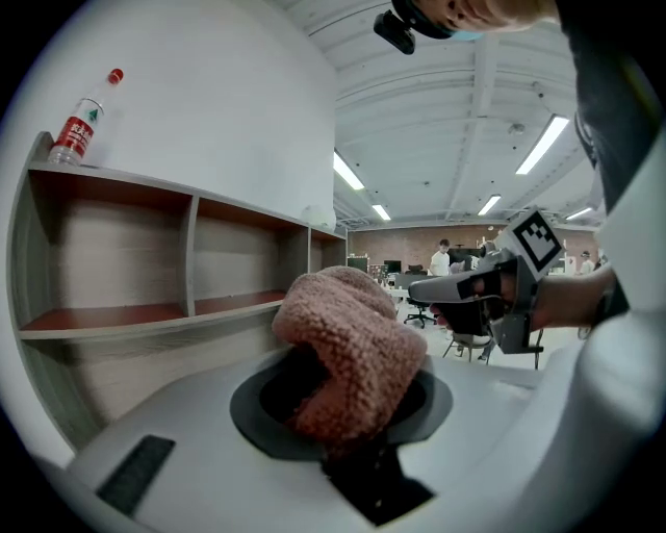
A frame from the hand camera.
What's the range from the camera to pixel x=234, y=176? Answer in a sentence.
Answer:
Looking through the camera, pixel x=234, y=176 is about 37.7 centimetres away.
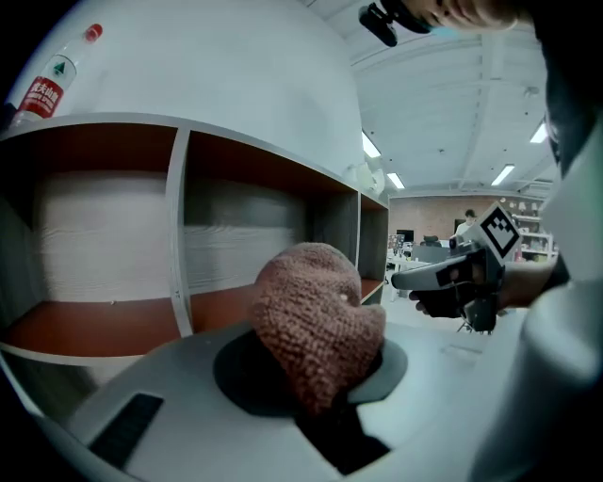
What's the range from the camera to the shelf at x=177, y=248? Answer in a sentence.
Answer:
Looking through the camera, the shelf at x=177, y=248 is about 10.0 centimetres away.
